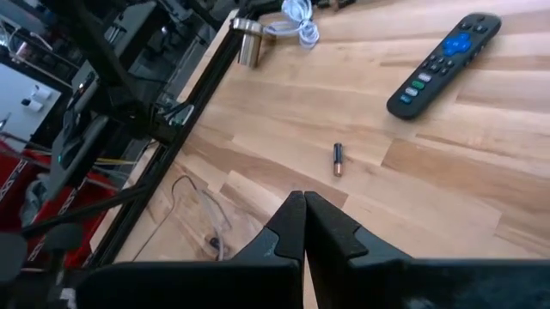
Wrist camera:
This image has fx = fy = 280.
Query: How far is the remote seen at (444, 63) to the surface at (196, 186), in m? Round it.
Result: 0.44 m
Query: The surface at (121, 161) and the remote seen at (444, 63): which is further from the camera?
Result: The surface at (121, 161)
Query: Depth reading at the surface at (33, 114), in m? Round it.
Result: 2.19 m
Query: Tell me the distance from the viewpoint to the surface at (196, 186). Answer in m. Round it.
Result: 0.54 m
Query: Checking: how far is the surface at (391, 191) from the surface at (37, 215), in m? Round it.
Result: 2.21 m
